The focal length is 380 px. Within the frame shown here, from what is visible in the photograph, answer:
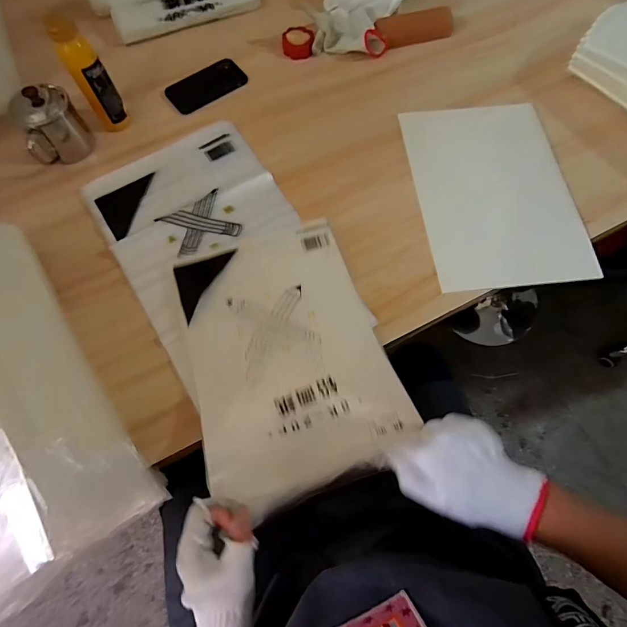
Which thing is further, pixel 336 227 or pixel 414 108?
pixel 414 108

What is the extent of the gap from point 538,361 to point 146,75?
1.392m

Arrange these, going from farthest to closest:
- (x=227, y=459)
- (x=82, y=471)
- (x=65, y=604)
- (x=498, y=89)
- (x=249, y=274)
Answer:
1. (x=65, y=604)
2. (x=498, y=89)
3. (x=249, y=274)
4. (x=227, y=459)
5. (x=82, y=471)

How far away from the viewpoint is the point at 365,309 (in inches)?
22.40

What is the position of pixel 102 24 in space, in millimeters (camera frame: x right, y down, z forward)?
(-436, -597, 792)

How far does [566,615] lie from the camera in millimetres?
227

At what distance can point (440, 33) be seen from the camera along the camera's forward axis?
2.462 feet

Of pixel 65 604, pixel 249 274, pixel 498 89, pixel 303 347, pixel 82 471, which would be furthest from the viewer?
pixel 65 604

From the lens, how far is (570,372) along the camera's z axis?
1.301 m

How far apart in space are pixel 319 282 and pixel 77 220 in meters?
0.402

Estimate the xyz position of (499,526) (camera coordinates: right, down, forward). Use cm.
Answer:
(16.5, 18.9, 33.7)

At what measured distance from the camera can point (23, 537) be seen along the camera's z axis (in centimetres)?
21.5

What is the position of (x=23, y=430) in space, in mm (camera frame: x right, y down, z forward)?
(-209, 84, 277)

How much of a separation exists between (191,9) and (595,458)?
64.73 inches

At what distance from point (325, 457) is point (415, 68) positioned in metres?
0.719

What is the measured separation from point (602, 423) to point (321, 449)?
4.051 feet

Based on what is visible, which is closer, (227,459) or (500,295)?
(227,459)

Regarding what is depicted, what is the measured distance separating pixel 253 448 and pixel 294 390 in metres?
0.085

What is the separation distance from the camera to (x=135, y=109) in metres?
0.722

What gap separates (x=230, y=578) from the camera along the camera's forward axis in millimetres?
338

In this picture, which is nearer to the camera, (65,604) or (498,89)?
(498,89)

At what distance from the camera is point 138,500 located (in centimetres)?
39.9

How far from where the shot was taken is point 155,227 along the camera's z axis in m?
0.619
